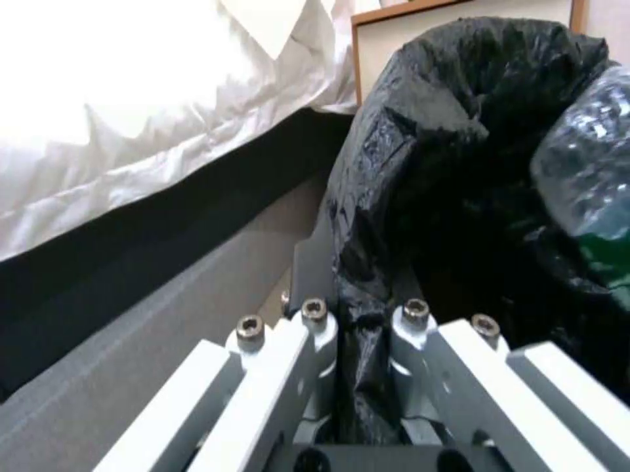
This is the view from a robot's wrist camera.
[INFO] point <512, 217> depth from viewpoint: 165 mm.
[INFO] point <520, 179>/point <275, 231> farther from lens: Point <275, 231>.
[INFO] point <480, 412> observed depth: 66 mm.
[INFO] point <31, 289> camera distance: 373 mm.
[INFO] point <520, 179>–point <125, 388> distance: 512 mm.
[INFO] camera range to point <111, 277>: 444 mm.
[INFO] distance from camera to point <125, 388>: 456 mm.
